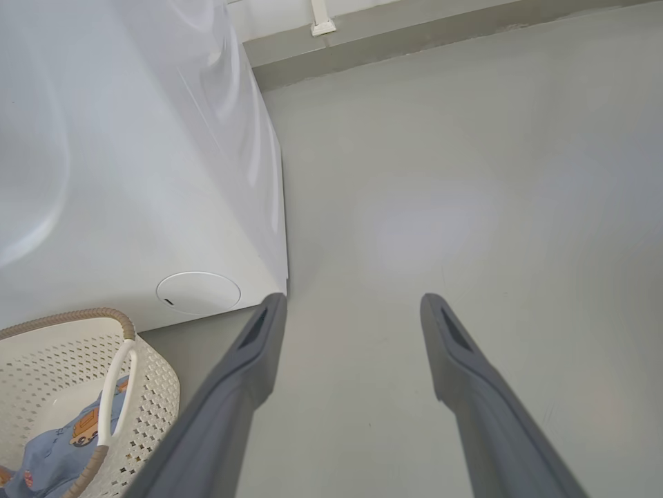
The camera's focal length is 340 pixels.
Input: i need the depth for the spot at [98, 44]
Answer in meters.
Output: 0.226 meters
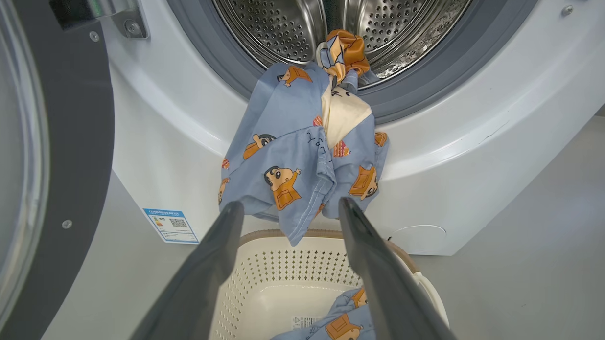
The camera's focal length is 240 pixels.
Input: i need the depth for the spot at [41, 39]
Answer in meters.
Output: 0.128 meters
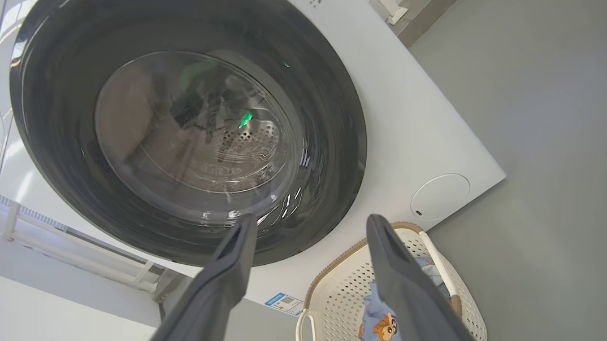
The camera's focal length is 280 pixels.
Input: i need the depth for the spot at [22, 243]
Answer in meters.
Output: 1.494 meters
